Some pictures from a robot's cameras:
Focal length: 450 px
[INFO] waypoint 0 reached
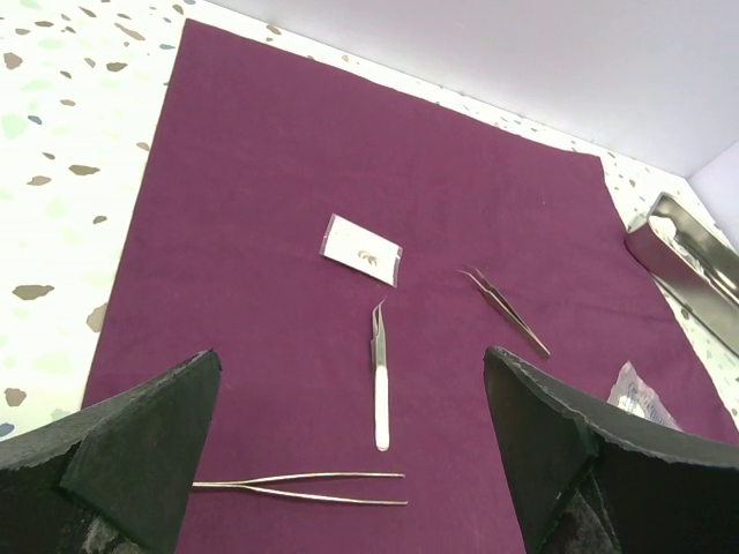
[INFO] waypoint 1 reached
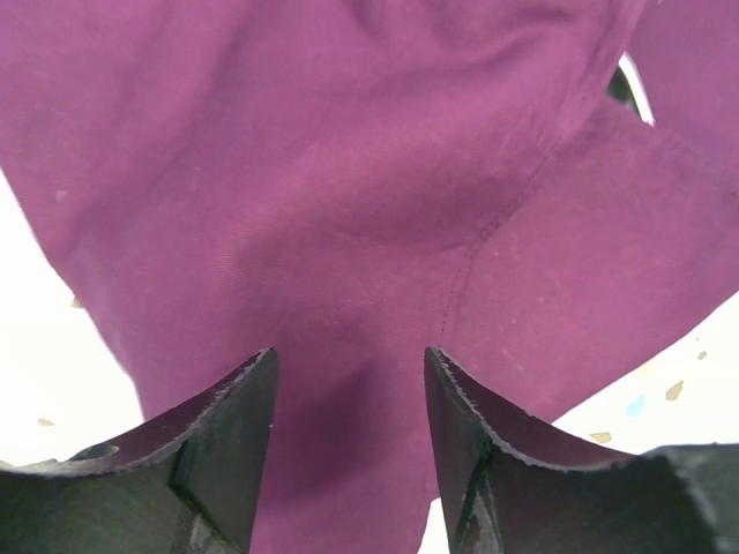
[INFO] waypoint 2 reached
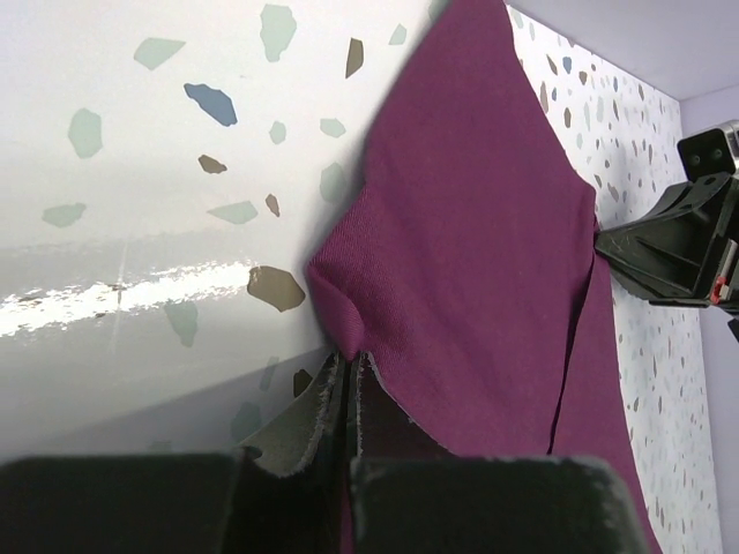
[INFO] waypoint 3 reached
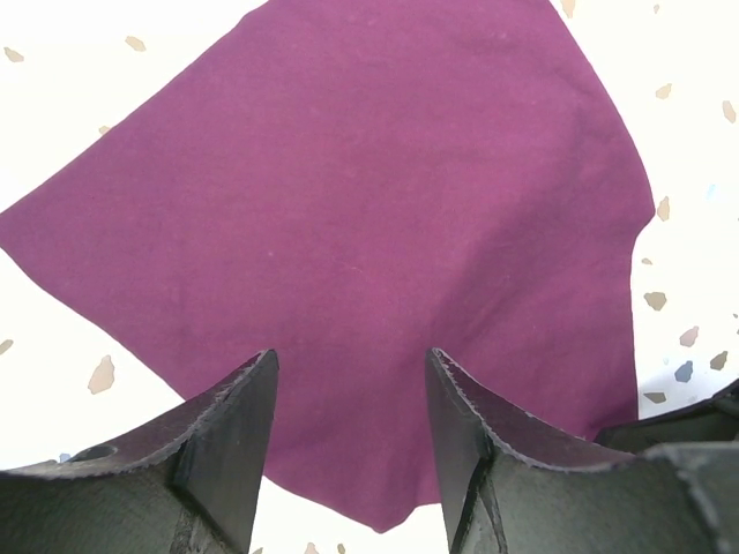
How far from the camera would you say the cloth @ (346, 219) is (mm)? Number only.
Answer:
222
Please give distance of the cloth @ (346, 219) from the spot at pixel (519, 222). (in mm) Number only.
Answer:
98
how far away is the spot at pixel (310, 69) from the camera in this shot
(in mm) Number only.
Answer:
224
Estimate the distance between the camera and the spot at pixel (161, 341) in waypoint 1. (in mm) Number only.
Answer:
188
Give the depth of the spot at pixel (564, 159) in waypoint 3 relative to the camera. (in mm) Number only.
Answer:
253
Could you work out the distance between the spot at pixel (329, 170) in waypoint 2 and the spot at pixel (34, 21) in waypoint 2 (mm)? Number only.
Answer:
85
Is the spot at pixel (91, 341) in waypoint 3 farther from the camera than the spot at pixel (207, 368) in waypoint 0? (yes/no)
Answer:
Yes
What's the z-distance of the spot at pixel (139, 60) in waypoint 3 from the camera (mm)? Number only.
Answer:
269
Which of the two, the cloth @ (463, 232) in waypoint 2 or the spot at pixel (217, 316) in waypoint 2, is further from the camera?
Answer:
cloth @ (463, 232) in waypoint 2
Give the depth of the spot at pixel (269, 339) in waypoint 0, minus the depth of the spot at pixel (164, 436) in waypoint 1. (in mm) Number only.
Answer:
232
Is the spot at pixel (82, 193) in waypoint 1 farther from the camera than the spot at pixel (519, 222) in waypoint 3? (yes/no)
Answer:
No
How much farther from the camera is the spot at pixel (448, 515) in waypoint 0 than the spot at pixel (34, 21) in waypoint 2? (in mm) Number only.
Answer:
198
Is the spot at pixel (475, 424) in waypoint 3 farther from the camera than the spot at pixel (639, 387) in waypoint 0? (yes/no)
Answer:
No
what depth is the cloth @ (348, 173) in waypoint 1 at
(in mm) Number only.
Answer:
187
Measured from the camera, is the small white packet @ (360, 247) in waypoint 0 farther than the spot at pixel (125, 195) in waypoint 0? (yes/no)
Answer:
Yes
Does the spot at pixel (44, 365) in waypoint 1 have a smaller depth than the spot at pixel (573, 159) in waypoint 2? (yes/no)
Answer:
Yes
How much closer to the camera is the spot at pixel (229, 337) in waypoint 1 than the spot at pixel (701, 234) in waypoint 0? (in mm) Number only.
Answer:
479
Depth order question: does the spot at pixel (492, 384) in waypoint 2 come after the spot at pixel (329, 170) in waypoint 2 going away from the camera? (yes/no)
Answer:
Yes
